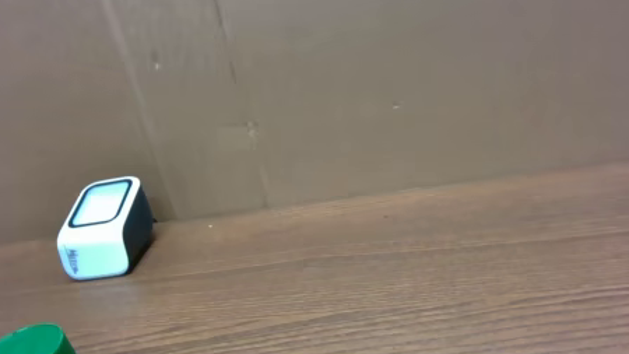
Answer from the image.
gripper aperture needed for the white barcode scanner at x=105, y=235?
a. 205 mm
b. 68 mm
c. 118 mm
c.
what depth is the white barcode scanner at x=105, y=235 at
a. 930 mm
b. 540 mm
b.
